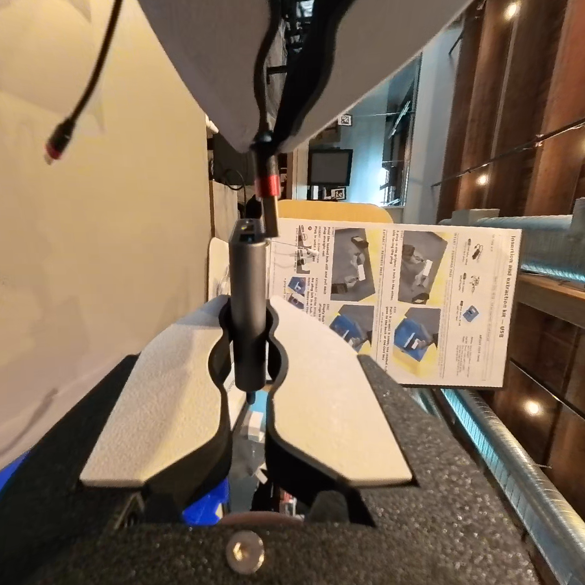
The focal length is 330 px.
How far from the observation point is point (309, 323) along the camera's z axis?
0.110 metres

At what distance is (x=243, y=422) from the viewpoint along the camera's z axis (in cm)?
57.5

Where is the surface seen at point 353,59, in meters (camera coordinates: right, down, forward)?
(0.011, -0.047, 0.074)

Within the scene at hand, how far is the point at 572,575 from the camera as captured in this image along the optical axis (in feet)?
8.168

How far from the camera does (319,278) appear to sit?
58.5 centimetres

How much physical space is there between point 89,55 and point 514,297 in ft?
2.311

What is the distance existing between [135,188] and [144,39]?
17.5 centimetres

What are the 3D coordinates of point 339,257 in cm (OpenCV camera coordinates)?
(7.4, -5.4, 59.1)

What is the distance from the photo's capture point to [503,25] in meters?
5.519

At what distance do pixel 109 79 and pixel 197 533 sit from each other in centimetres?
41.6

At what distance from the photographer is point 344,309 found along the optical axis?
1.944ft

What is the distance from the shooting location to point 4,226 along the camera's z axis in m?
0.216

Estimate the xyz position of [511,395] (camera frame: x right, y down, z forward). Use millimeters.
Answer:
(2689, 1340, 4393)

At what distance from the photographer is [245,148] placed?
98mm

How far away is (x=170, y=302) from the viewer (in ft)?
1.510
